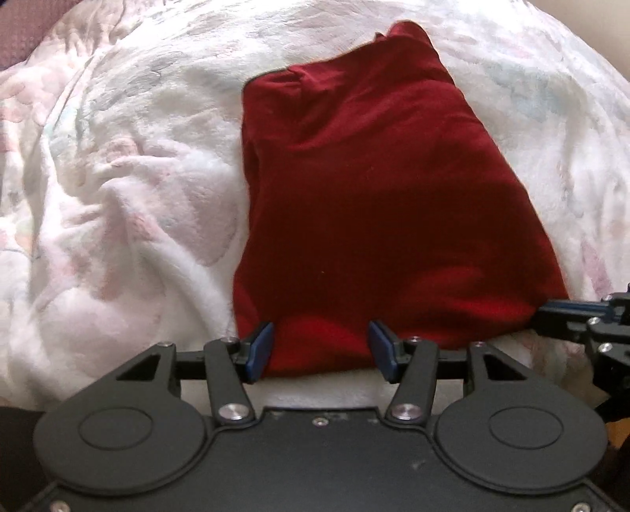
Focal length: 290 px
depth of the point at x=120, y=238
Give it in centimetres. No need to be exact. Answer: 18 cm
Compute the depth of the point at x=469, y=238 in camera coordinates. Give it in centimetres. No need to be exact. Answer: 17 cm
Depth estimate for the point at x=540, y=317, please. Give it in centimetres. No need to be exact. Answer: 15 cm
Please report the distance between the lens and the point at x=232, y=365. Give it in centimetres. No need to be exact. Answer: 8 cm
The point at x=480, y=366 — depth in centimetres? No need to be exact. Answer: 8 cm
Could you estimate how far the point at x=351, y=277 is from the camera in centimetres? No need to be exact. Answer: 17 cm
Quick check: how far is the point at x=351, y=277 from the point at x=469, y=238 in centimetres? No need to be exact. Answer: 8 cm
